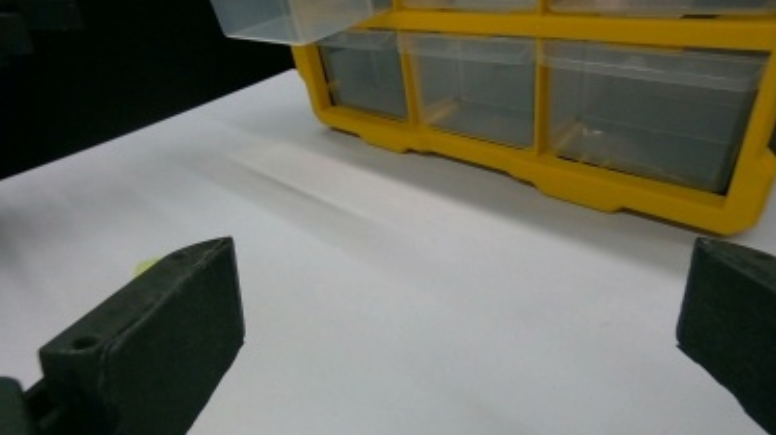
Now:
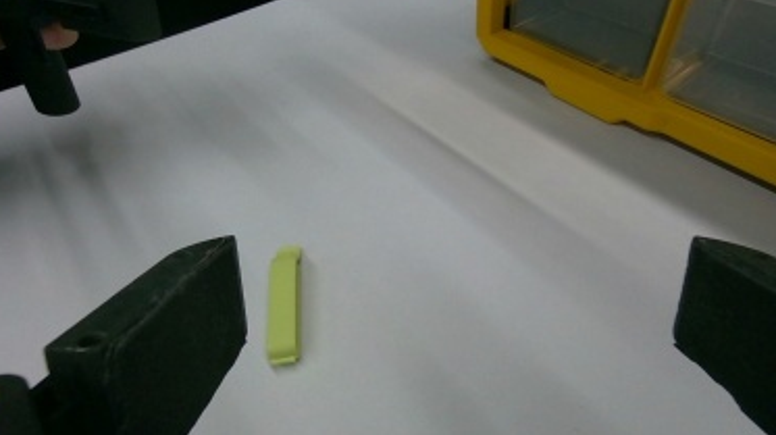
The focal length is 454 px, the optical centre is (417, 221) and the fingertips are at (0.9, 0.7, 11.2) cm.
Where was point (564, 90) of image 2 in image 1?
[372, 137]
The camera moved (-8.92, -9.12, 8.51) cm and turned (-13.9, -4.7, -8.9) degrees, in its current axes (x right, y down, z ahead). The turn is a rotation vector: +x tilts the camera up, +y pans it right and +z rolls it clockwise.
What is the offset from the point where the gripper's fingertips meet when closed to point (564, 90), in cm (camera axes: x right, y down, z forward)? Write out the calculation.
In image 1: (372, 137)
Lens distortion: small
Without the rotation = (372, 137) rotated by (13.9, 4.7, 8.9) degrees = (431, 13)
Parallax in x = 431 - 564 = -133 px
Pixels from centre = 431 - 417 = 14 px
Depth = (focal length * move right - pixels from centre * move ahead) / parallax = (454 * (-8.92) - 14 * 8.51) / (-133) = (-4049.68 - 119.14) / (-133) = -4168.82 / (-133) = 31.3 cm
Right of the camera = (x - centre x) * depth / focal length = (564 - 417) * 31.3 / 454 = 10.1 cm
Down from the camera = (y - centre y) * depth / focal length = (90 - 221) * 31.3 / 454 = -9.0 cm
From the fingertips = (right, down, depth) - fingertips = (10.1, -9.0, 31.3) - (0.9, 0.7, 11.2) = (9.2, -9.7, 20.1) cm
Between the fingers? no
